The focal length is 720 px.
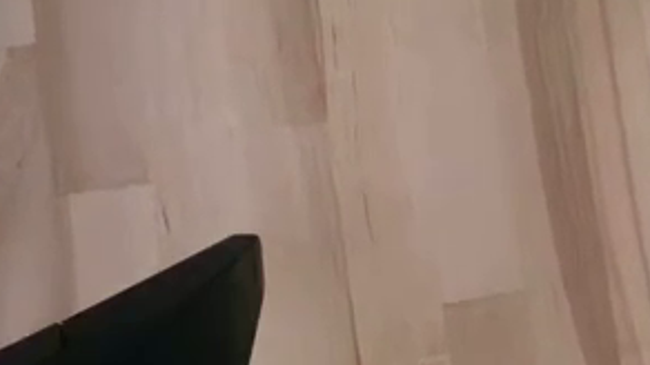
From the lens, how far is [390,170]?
386 millimetres

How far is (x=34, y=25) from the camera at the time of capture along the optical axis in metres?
0.391

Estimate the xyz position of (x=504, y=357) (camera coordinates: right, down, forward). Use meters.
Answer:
(0.097, 0.094, 0.383)

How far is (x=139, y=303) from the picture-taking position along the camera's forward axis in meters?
0.086

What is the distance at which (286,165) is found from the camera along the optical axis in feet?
1.271

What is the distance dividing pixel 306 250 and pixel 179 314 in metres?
0.301

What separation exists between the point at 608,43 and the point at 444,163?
0.117m

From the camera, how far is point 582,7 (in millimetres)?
386

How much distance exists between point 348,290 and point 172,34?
0.530ft

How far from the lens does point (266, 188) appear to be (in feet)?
1.270

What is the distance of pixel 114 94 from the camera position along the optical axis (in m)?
0.390

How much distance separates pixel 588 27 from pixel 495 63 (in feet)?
0.193

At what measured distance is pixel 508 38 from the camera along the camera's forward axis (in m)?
0.386

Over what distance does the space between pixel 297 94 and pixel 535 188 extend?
0.453 ft

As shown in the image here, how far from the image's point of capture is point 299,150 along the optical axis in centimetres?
38.7

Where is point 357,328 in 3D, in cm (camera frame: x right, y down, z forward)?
(1.8, 7.5, 38.5)

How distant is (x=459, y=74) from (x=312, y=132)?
0.279 feet

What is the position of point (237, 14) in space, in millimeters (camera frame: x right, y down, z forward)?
(-45, -89, 390)
